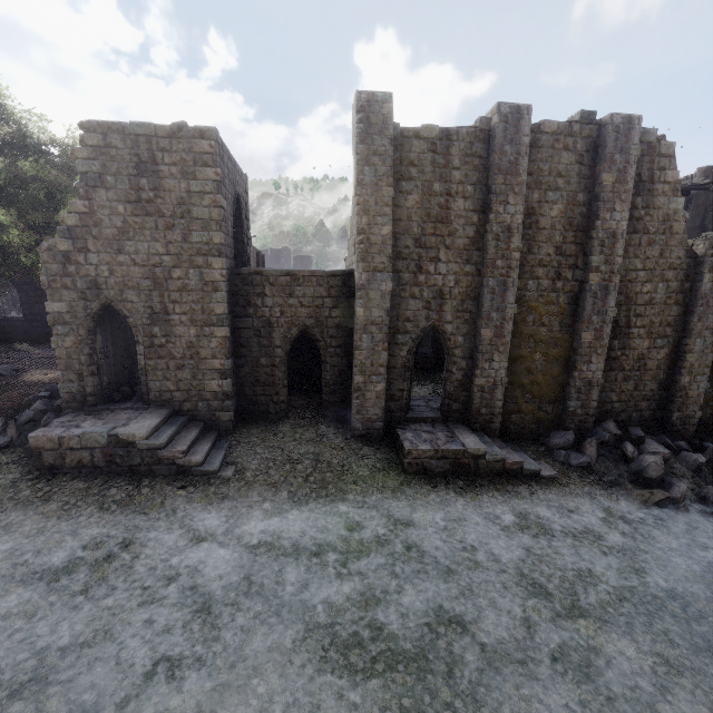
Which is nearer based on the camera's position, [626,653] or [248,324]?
[626,653]

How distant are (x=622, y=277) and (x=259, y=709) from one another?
1791 centimetres

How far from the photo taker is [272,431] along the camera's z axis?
14578 mm

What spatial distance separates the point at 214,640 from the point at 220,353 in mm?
8772

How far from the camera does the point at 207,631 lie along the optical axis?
25.1 ft

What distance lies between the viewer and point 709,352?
15320 millimetres

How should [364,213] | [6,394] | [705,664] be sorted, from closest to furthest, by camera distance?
[705,664] < [364,213] < [6,394]

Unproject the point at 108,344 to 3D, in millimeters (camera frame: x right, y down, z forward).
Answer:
(-9495, -448, 13656)

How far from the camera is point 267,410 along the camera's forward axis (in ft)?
50.1

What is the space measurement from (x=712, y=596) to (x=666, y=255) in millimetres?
12185

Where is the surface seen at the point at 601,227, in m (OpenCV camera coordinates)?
(9.43, -4.96, 13.74)

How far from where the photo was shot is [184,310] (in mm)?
12977

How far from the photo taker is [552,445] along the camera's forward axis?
15297mm

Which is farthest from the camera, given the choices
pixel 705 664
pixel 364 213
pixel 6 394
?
pixel 6 394

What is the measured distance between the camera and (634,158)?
43.7 feet

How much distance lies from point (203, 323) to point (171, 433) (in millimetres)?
4034

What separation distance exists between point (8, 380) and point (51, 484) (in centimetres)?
871

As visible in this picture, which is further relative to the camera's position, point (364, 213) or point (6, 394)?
point (6, 394)

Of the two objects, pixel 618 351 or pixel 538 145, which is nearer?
pixel 538 145

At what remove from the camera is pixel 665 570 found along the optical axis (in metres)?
10.2

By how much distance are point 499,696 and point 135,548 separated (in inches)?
353

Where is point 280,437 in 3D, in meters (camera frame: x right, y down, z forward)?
(-3.06, 3.24, 14.29)

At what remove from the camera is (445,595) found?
8.90m
